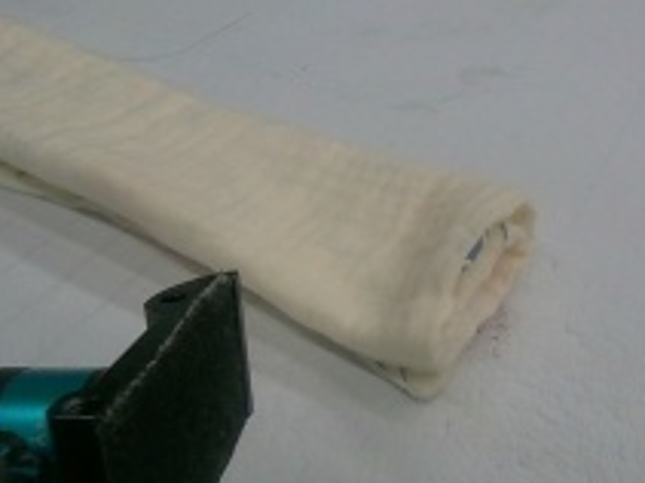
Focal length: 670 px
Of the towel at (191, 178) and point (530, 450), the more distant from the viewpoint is the towel at (191, 178).
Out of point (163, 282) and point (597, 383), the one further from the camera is point (163, 282).
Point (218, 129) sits twenty-five centimetres from the camera.
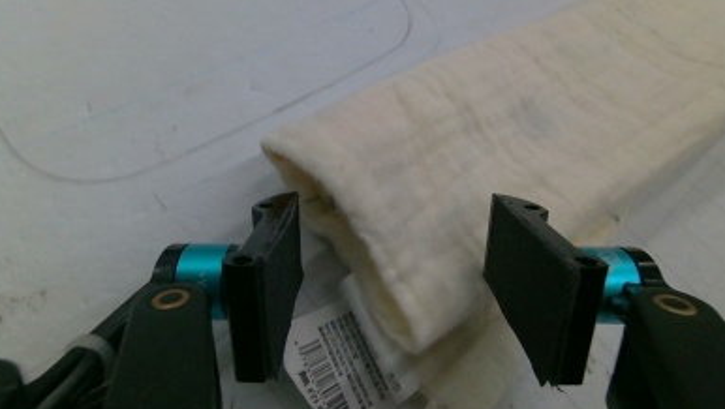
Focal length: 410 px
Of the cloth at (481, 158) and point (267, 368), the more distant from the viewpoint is the cloth at (481, 158).
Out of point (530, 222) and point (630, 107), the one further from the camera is point (630, 107).
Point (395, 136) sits ten centimetres from the camera.
